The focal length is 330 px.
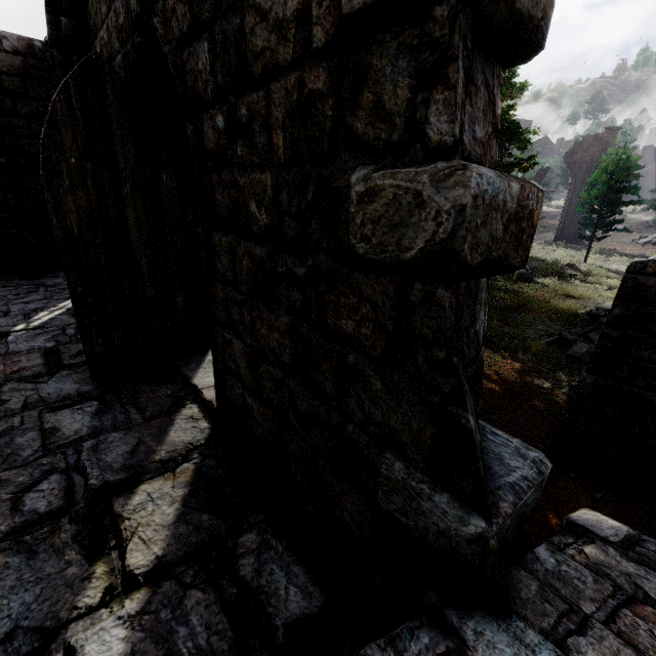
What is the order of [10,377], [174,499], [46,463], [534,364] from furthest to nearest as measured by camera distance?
[534,364] → [10,377] → [46,463] → [174,499]

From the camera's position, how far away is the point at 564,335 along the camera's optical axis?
1121 cm

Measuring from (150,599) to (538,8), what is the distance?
3.82m

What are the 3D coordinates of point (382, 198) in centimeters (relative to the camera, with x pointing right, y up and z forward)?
(24, 57, 144)

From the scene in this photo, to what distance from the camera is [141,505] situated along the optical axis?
2.81 m

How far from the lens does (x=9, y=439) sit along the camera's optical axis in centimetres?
344

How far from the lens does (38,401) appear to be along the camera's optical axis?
406 centimetres

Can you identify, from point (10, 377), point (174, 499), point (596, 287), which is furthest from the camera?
point (596, 287)

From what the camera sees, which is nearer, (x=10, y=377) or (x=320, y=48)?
(x=320, y=48)

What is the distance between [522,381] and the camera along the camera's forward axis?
341 inches

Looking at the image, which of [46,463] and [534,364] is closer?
[46,463]

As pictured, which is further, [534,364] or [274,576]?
[534,364]

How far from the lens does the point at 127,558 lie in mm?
2404

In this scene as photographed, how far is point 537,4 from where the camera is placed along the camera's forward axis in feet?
4.43

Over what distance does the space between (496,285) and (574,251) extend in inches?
664

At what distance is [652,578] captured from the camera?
5.65ft

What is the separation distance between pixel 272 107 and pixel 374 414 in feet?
6.26

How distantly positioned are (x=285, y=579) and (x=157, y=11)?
16.0ft

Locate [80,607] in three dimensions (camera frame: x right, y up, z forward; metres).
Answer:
(-1.59, -1.79, 2.11)

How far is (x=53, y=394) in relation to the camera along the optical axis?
4.22 metres

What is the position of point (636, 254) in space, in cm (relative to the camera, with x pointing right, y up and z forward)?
(2581, 614, 2748)

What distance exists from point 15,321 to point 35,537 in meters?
5.55

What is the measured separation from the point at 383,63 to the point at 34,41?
40.8 feet
